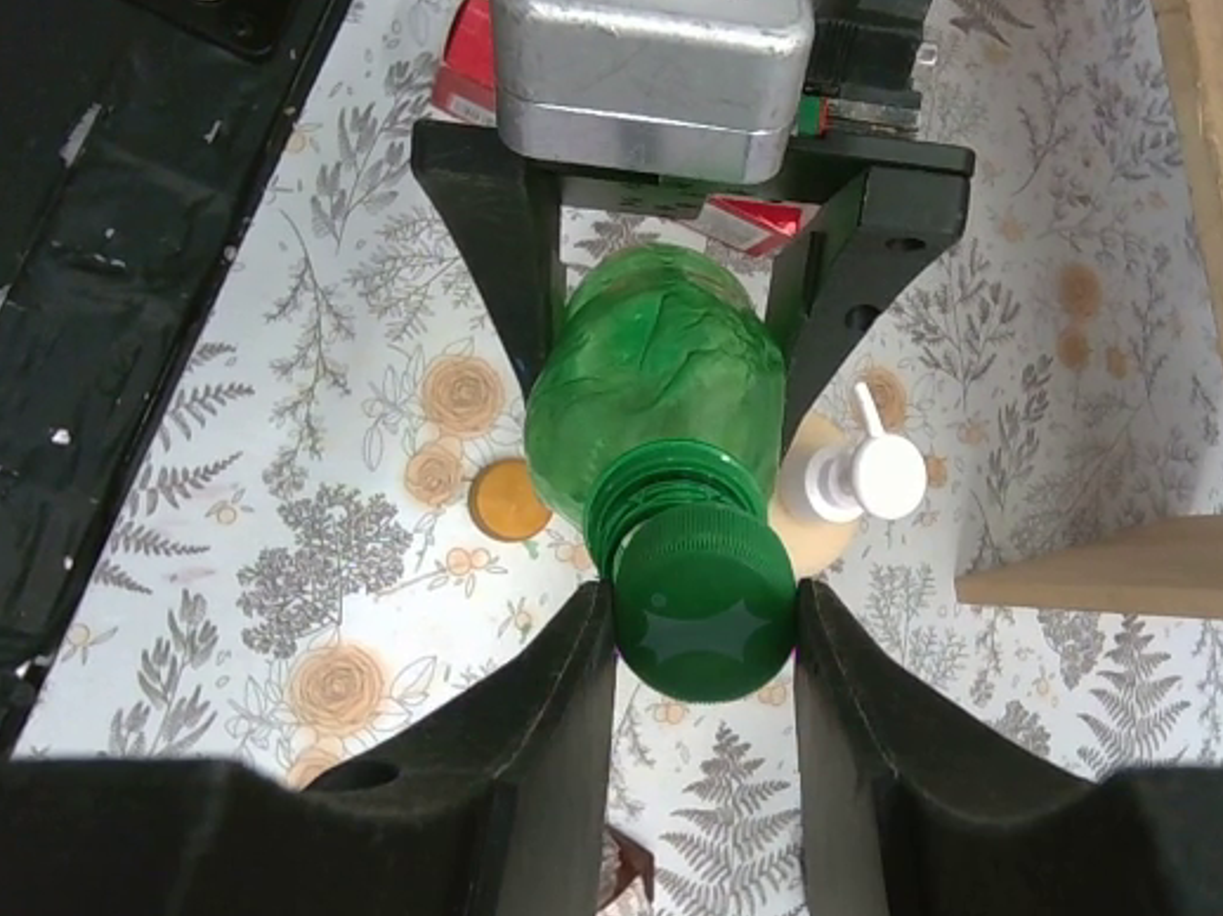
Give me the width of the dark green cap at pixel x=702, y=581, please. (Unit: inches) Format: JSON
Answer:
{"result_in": 1.0}
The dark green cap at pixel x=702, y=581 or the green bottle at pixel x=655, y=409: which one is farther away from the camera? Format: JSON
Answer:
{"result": "green bottle"}
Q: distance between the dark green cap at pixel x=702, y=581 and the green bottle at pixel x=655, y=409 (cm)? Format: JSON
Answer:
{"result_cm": 5.4}
